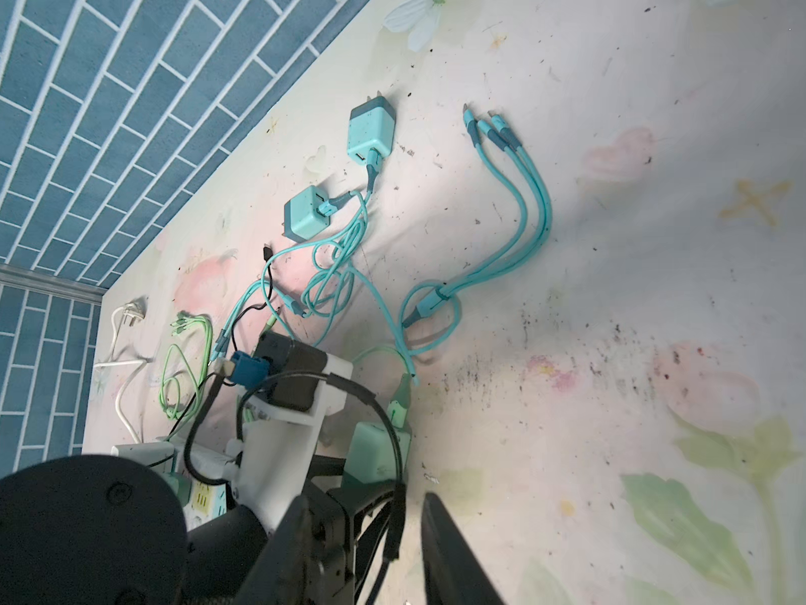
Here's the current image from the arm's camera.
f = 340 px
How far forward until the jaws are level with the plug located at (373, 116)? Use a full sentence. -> The along-axis distance from the fingertips to the plug located at (373, 116) works out to 299 mm.
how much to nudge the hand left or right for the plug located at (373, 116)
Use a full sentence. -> Compared with the fingertips, the plug located at (373, 116) sits off to the side by 17 mm to the right.
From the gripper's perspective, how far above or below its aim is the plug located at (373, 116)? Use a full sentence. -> In the wrist camera image, the vertical offset of the plug located at (373, 116) from the gripper's pointing line is 100 mm up.
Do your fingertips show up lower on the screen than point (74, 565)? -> No.
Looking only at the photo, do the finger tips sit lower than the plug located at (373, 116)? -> Yes.
